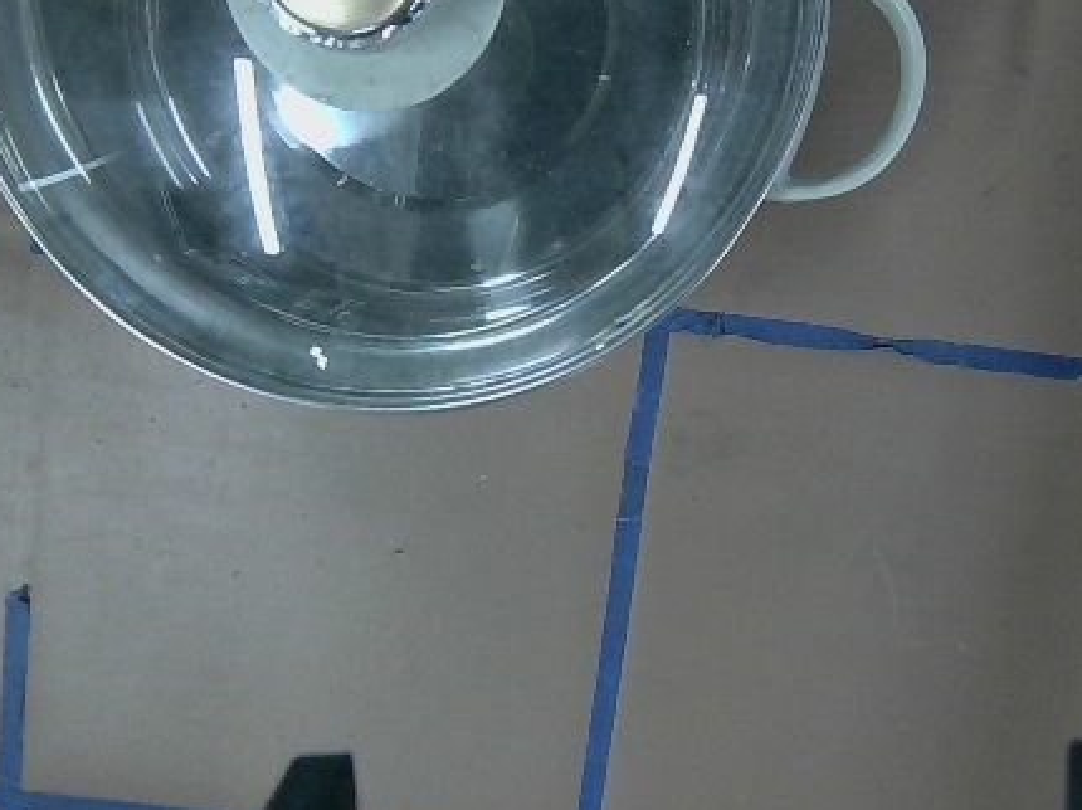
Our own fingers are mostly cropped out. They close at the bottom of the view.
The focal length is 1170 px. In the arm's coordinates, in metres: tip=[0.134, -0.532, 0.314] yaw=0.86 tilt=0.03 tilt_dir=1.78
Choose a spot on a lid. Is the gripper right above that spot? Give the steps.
Lid: pixel (386, 69)
Spot straight below the gripper: (633, 430)
Offset right in the image ≈ -0.062 m
Offset up in the image ≈ 0.116 m
Image right, in the arm's axes = (cos(yaw), sin(yaw)) = (cos(0.86), sin(0.86)) = (0.652, 0.758)
Image up, in the arm's axes = (-sin(yaw), cos(yaw)) = (-0.758, 0.652)
Move = offset right · image right + offset up · image up = -0.062 · (0.652, 0.758) + 0.116 · (-0.758, 0.652) = (-0.128, 0.029) m
Goal = tip + move = (0.134, -0.532) + (-0.128, 0.029) = (0.006, -0.503) m
Distance to move = √((-0.128)² + 0.029²) = 0.131 m
Lined up (within 0.02 m)? 0.131 ≥ 0.02, so no
